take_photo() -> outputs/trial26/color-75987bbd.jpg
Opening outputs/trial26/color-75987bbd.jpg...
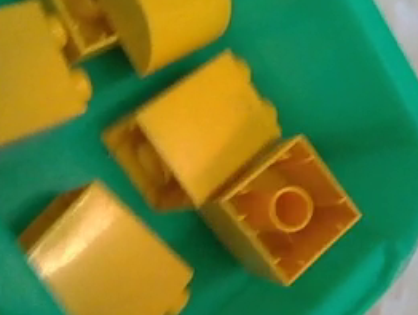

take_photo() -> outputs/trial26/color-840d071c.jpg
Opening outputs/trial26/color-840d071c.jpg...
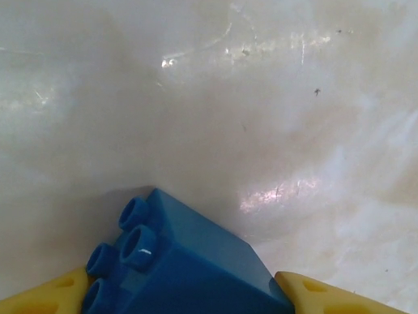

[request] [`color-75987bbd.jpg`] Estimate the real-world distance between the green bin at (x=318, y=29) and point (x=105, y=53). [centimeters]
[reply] approximately 7.0 cm
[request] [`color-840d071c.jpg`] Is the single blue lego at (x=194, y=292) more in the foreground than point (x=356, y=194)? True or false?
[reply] true
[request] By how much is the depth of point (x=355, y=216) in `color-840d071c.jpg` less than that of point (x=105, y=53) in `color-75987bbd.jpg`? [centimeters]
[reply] 8.7 cm
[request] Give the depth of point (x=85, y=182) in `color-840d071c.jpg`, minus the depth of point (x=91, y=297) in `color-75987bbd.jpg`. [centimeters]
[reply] -8.0 cm
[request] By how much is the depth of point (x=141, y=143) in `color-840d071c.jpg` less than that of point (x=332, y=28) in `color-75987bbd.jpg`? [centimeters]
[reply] 8.3 cm
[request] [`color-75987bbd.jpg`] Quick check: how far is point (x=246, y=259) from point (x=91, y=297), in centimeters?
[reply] approximately 5.2 cm
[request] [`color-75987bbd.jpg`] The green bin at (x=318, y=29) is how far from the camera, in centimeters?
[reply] approximately 17.5 cm
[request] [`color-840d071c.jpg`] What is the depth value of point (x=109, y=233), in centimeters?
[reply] approximately 9.2 cm
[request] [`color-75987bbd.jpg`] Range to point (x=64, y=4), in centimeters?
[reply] approximately 19.0 cm
